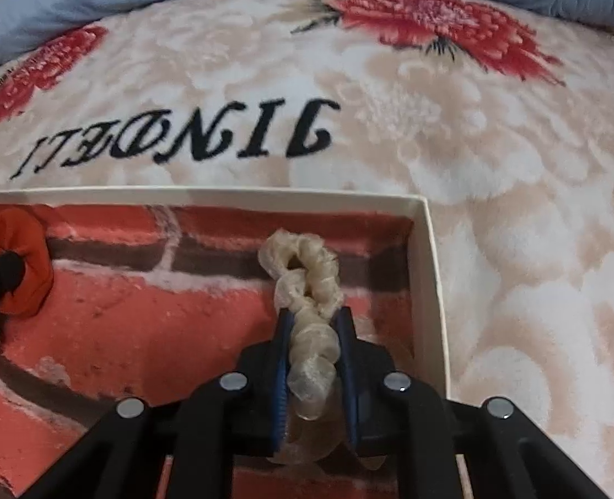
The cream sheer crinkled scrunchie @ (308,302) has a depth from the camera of 117 millimeters.
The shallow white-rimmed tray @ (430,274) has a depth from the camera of 117 millimeters.
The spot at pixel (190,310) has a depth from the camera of 145 millimeters.
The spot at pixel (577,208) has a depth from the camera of 153 millimeters.
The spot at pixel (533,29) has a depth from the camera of 302 millimeters.
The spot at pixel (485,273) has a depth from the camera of 140 millimeters.
